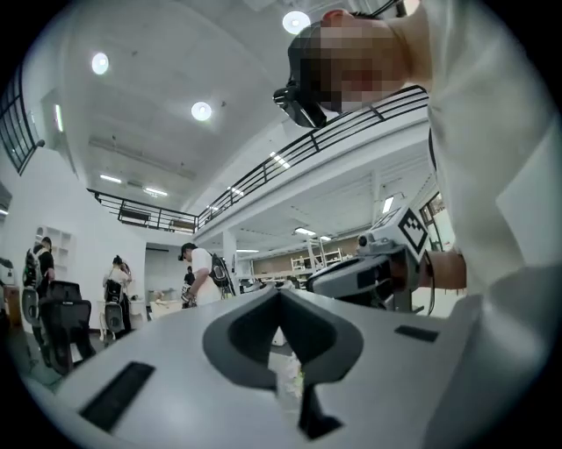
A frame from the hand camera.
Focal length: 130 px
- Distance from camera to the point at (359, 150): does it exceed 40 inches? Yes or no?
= Yes
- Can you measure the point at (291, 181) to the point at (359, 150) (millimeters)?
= 1159
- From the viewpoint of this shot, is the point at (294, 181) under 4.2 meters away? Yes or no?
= Yes
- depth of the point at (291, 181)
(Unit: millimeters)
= 2164
